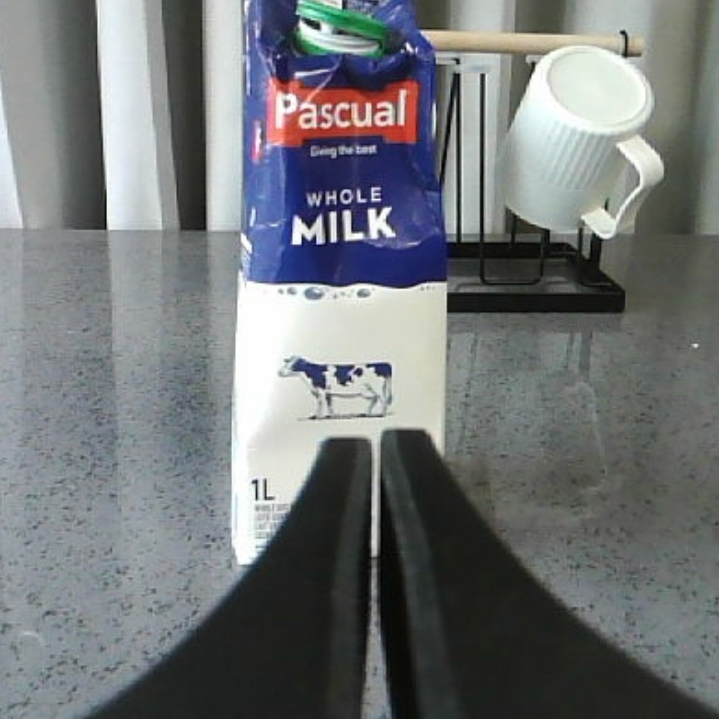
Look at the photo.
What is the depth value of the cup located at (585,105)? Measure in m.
0.547
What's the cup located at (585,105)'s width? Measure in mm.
99
